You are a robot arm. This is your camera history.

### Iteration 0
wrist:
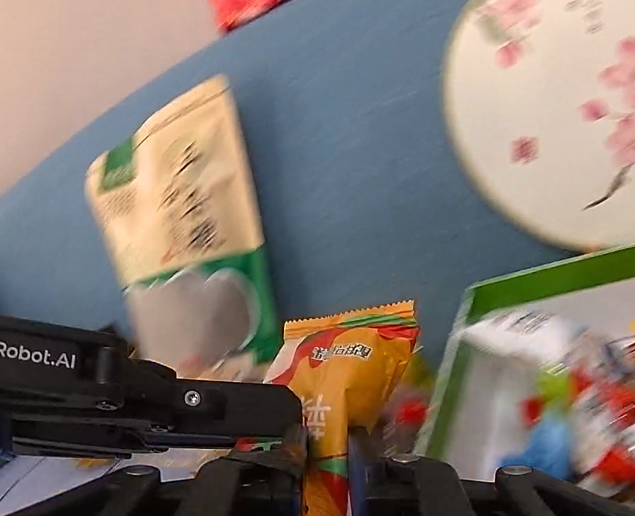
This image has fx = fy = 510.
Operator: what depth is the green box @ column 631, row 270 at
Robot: 288 mm
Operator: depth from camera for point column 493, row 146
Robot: 328 mm
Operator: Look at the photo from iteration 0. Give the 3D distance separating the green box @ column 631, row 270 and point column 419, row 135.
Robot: 177 mm
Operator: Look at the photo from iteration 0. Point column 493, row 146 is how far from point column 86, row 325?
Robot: 483 mm

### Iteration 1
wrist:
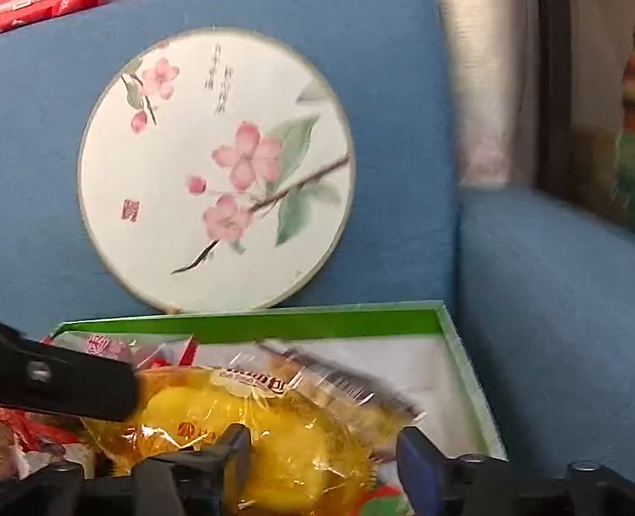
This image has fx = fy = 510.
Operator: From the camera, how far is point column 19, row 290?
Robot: 375 mm
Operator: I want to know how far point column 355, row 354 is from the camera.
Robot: 343 mm
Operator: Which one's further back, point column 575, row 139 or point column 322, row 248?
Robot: point column 575, row 139
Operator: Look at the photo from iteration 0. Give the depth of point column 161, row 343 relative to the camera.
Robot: 419 mm
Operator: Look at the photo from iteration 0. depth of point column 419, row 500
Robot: 76 mm
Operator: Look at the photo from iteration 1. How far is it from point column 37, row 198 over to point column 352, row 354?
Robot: 281 mm
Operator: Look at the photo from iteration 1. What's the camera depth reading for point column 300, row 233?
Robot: 340 mm
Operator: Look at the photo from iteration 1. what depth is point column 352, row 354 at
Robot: 343 mm
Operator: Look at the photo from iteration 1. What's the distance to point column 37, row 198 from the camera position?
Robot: 372 mm
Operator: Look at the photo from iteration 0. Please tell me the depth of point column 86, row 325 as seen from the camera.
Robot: 561 mm
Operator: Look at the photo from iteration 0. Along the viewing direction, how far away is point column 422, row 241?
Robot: 374 mm
